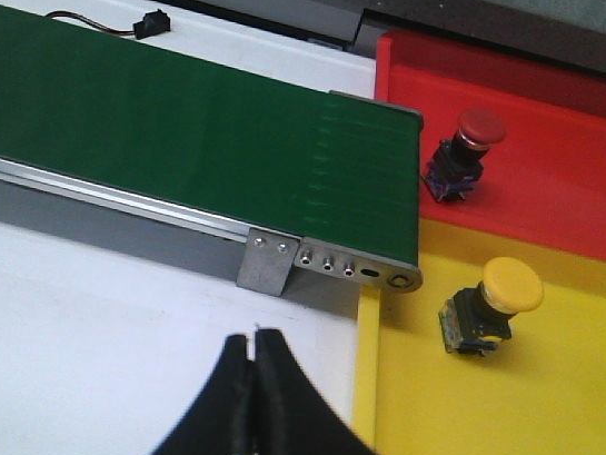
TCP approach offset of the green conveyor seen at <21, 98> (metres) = 0.29
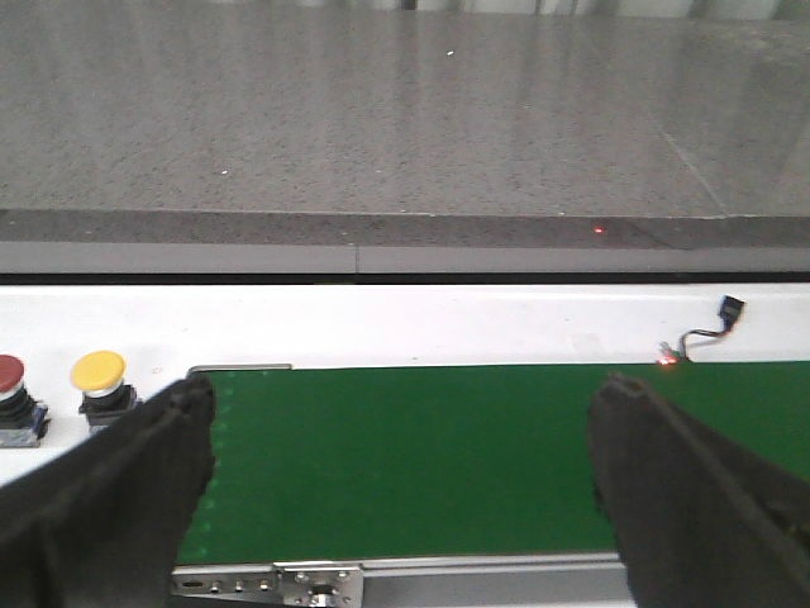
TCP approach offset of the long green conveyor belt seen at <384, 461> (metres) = 0.26
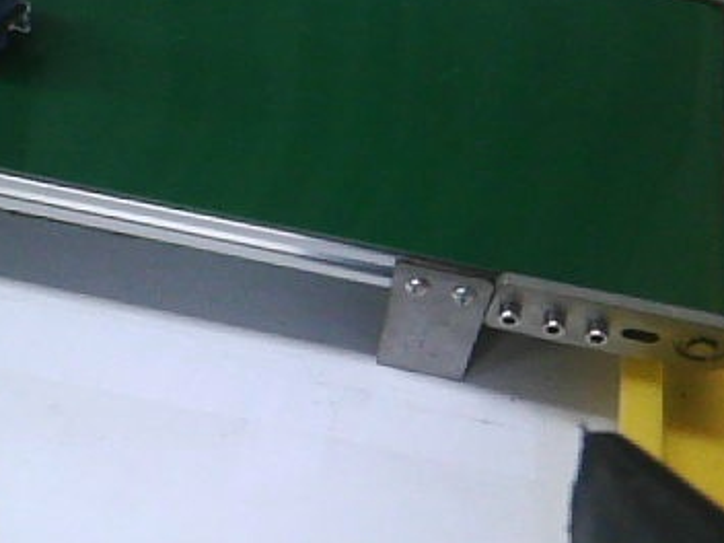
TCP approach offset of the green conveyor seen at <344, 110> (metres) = 0.26
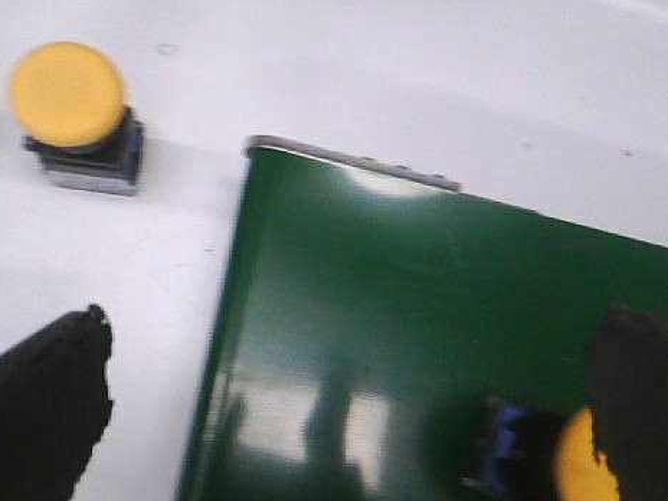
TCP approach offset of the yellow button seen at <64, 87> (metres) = 0.15
